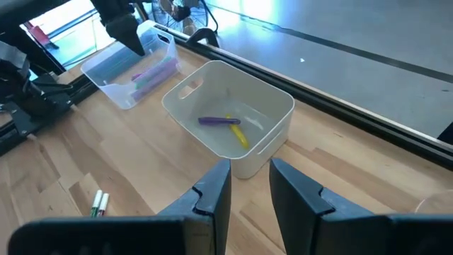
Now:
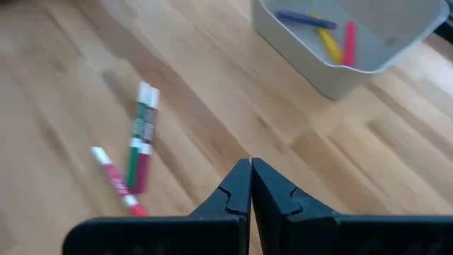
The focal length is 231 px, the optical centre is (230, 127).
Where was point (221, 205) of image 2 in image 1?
on the gripper
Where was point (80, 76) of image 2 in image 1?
[54, 193]
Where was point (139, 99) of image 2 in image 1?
[93, 204]
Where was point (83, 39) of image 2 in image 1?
[61, 163]
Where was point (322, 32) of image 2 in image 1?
[233, 126]
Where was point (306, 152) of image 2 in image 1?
hidden
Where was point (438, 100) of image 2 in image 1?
[331, 164]
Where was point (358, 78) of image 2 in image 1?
[238, 162]
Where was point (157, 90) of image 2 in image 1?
[107, 194]
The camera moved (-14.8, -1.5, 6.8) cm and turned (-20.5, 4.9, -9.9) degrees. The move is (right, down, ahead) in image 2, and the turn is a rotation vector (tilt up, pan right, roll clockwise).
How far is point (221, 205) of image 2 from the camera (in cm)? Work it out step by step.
Match in image 1: it moves with the camera, so can't triangulate
Estimated depth ≈ 6.3 cm
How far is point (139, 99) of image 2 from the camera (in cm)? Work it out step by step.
Match in image 1: (93, 204)
Lens distortion: small
Corrected for the turn = (93, 204) rotated by (20.5, -4.9, 9.9) degrees = (66, 94)
Disparity in x = 66 - 139 = -73 px
Pixels from centre = 66 - 230 = -164 px
Depth = (focal length * move right - pixels from centre * move ahead) / disparity = (231 * (-14.8) - (-164) * 6.8) / (-73) = (-3418.8 - (-1115.2)) / (-73) = -2303.6 / (-73) = 31.6 cm
